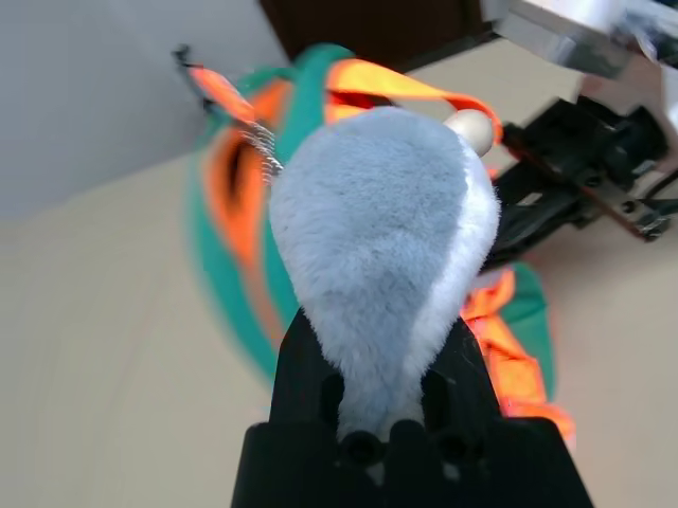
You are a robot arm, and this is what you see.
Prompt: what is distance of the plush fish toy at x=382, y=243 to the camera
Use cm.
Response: 9.2 cm

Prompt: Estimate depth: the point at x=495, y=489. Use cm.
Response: 5.8 cm

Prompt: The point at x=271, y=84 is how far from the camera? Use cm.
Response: 18.0 cm

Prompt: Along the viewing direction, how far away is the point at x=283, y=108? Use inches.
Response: 6.4 in

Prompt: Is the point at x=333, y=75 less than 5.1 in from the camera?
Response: nope

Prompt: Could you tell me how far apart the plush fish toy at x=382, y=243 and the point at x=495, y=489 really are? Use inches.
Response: 2.0 in

